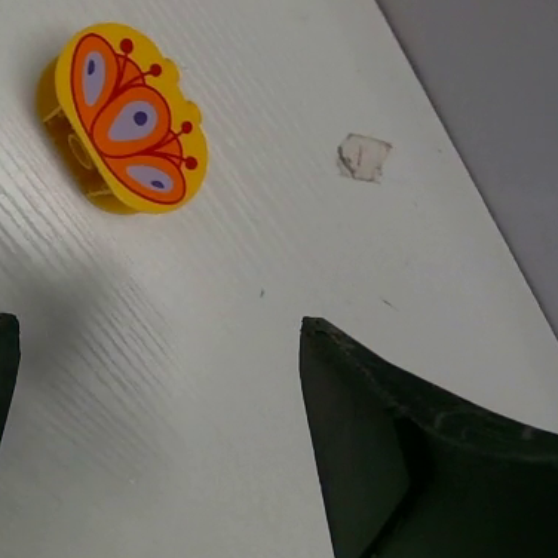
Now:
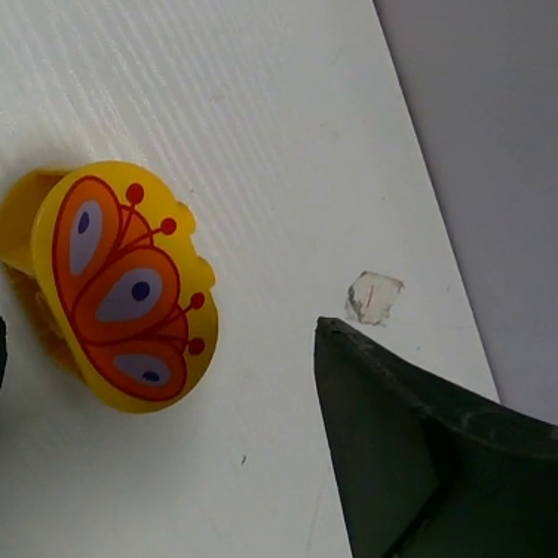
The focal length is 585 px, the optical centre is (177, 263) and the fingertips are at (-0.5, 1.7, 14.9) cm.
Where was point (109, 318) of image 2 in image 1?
[118, 138]
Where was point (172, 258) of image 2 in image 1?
[162, 94]
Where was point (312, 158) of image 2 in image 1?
[286, 39]
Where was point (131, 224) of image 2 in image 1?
[126, 68]
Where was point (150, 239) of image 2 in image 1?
[143, 79]
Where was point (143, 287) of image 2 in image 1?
[142, 115]
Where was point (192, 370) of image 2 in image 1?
[190, 181]
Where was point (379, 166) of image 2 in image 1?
[350, 44]
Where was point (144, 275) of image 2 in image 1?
[141, 106]
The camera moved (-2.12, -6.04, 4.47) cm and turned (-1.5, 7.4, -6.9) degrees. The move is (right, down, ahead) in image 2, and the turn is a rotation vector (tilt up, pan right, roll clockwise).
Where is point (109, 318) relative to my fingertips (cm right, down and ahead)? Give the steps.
Same point in image 1: (118, 138)
Lens distortion: small
With the camera's turn undone = (118, 138) rotated by (1.5, -7.4, 6.9) degrees = (57, 108)
Disparity in y = 108 - 318 = -210 px
Pixels from centre = 108 - 263 = -155 px
Depth = (focal length × move down - pixels from centre × move ahead) / disparity = (585 × (-6.04) - (-155) × 4.47) / (-210) = (-3533.4 - (-692.85)) / (-210) = -2840.55 / (-210) = 13.5 cm
Right of the camera = (x - centre x) × depth / focal length = (109 - 177) × 13.5 / 585 = -1.6 cm
Down from the camera = (y - centre y) × depth / focal length = (318 - 263) × 13.5 / 585 = 1.3 cm
From the fingertips = (right, down, depth) - fingertips = (-1.6, 1.3, 13.5) - (-0.5, 1.7, 14.9) = (-1.1, -0.4, -1.4) cm
Between the fingers? maybe
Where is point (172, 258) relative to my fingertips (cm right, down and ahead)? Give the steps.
Same point in image 1: (162, 94)
Lens distortion: small
With the camera's turn undone = (162, 94) rotated by (1.5, -7.4, 6.9) degrees = (107, 70)
Disparity in y = 70 - 258 = -188 px
Pixels from centre = 70 - 263 = -193 px
Depth = (focal length × move down - pixels from centre × move ahead) / disparity = (585 × (-6.04) - (-193) × 4.47) / (-188) = (-3533.4 - (-862.71)) / (-188) = -2670.69 / (-188) = 14.2 cm
Right of the camera = (x - centre x) × depth / focal length = (172 - 177) × 14.2 / 585 = -0.1 cm
Down from the camera = (y - centre y) × depth / focal length = (258 - 263) × 14.2 / 585 = -0.1 cm
From the fingertips = (right, down, depth) - fingertips = (-0.1, -0.1, 14.2) - (-0.5, 1.7, 14.9) = (0.4, -1.8, -0.7) cm
Between the fingers? maybe
